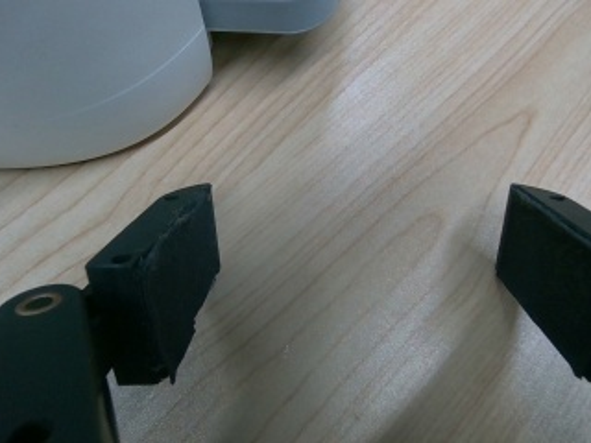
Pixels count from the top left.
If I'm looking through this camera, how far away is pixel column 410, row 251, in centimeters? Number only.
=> 10.4
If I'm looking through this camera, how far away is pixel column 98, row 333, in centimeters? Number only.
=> 6.5
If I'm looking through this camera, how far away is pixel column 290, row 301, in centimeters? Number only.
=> 10.1
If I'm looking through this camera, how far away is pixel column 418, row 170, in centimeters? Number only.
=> 11.4
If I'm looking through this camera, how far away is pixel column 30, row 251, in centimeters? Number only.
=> 11.2
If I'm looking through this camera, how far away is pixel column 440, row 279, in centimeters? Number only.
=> 10.0
